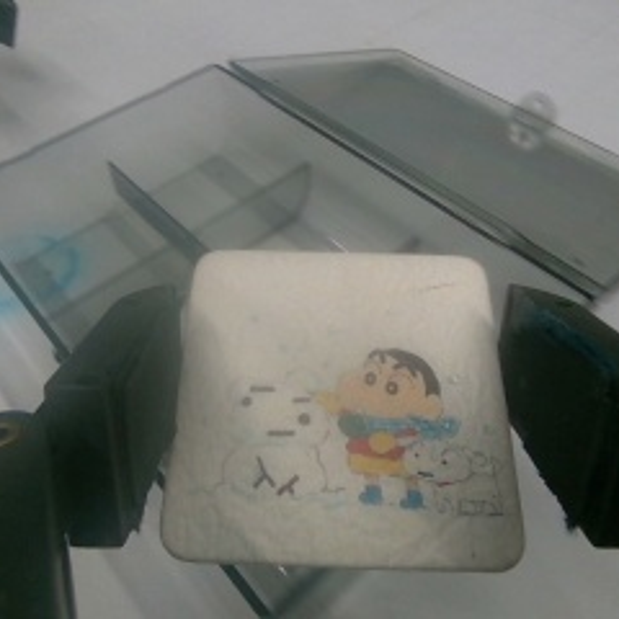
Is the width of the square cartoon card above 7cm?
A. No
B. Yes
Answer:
A.
